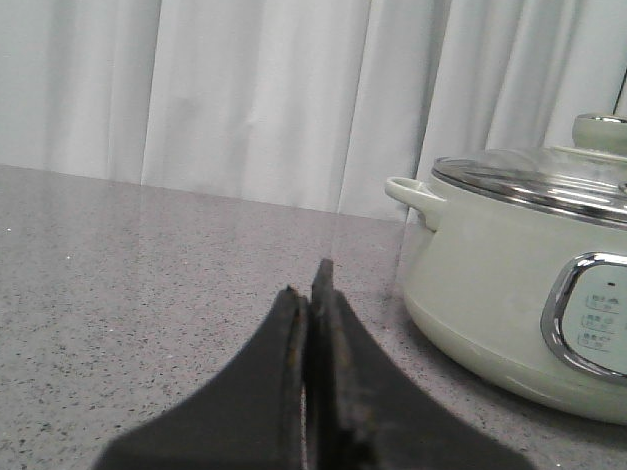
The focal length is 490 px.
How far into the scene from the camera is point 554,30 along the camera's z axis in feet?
2.377

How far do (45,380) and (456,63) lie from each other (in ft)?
2.179

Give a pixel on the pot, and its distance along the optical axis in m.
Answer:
(475, 276), 0.322 m

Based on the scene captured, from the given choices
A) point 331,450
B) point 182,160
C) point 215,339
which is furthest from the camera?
point 182,160

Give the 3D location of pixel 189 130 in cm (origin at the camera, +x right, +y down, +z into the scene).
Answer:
(-19.2, -16.2, 75.5)

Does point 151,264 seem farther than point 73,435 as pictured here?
Yes

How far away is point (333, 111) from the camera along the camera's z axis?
75.0cm

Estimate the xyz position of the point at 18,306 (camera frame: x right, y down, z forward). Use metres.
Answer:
(-0.212, 0.051, 0.360)

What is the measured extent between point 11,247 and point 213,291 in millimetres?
200

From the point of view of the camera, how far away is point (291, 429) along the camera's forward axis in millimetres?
73

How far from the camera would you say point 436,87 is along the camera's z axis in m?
0.734

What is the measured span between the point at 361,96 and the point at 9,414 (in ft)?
2.024

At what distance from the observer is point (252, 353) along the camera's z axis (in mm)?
90

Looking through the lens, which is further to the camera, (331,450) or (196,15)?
(196,15)

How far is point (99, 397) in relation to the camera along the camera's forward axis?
0.903 ft

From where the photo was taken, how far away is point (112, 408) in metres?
0.269

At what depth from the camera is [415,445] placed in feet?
0.196

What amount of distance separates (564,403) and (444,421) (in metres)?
0.281
